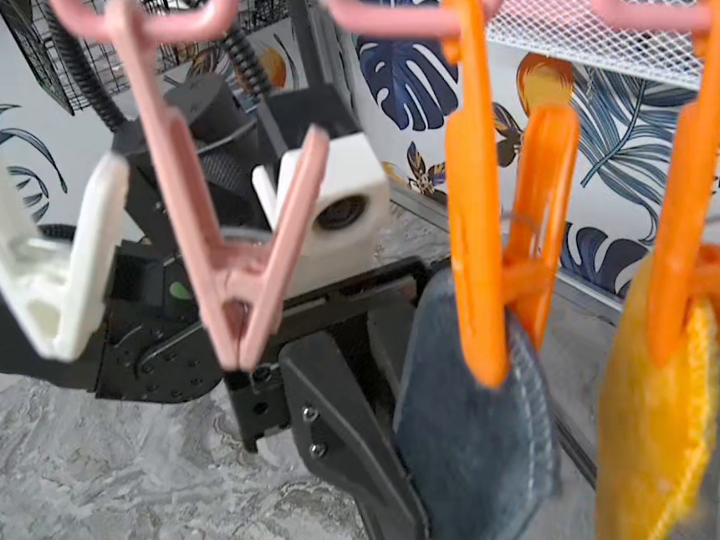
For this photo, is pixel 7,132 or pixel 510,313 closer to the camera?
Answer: pixel 510,313
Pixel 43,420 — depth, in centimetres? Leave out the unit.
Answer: 66.6
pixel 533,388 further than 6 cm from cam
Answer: yes
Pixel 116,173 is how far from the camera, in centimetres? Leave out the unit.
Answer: 11.7
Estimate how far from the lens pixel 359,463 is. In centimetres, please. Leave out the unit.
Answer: 21.0
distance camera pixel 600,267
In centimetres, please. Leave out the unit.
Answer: 64.5
